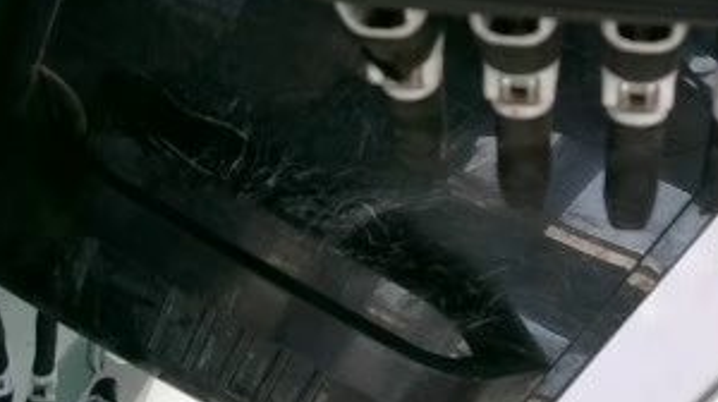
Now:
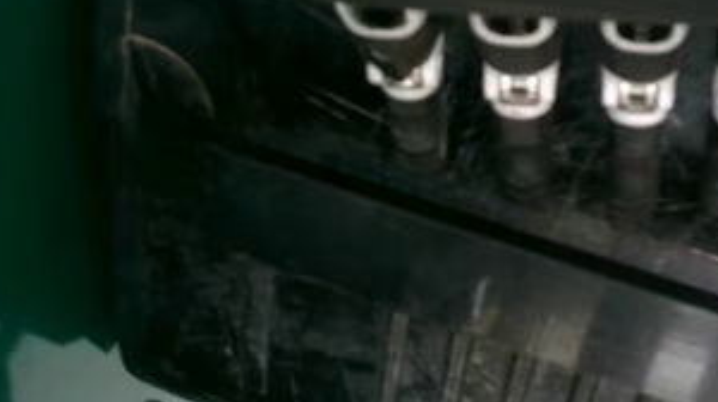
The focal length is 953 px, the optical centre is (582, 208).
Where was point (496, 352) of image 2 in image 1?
[224, 306]
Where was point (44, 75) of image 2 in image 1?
out of view
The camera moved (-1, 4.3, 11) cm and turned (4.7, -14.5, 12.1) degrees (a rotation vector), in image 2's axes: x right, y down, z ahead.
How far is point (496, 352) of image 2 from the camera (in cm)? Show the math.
In image 1: (224, 306)
Lens distortion: too large to triangulate
Estimated depth ≈ 21.6 cm
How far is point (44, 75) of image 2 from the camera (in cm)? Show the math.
In image 1: out of view, so can't triangulate
Estimated depth ≈ 18.7 cm
